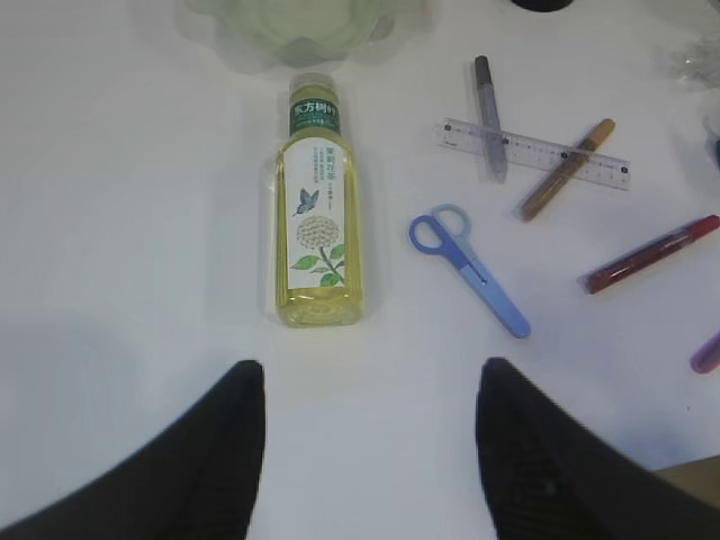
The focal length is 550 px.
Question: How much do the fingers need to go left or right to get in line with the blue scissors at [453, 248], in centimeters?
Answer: Right by 6.9 centimeters

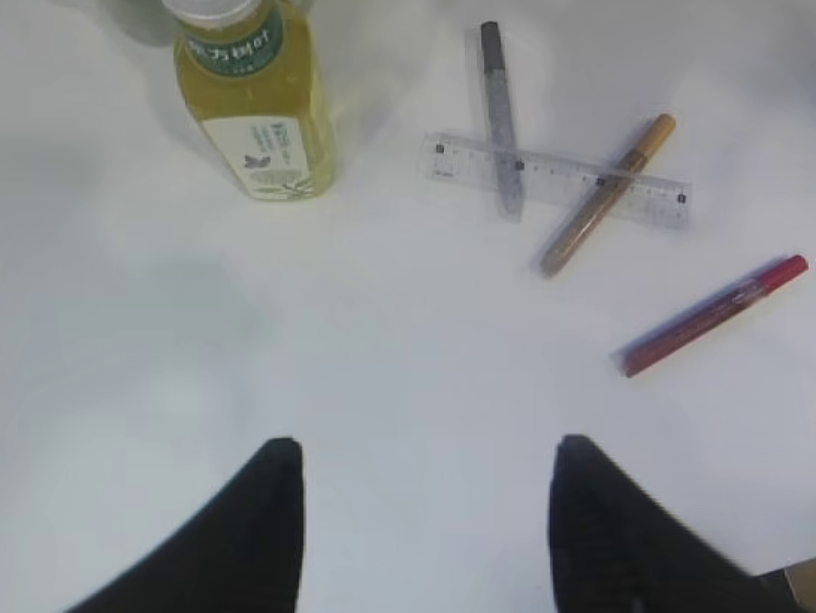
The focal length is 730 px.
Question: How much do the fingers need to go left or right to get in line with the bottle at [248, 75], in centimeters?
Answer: Left by 7.3 centimeters

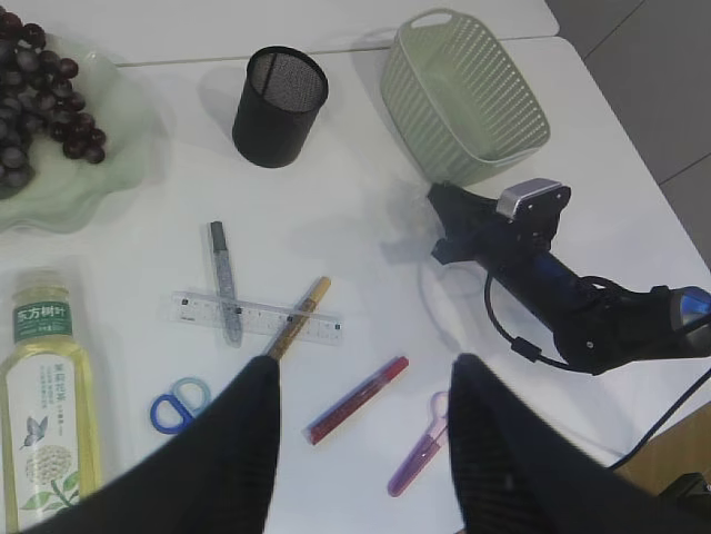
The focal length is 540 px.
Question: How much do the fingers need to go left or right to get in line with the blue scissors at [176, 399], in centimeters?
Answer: Left by 16.2 centimeters

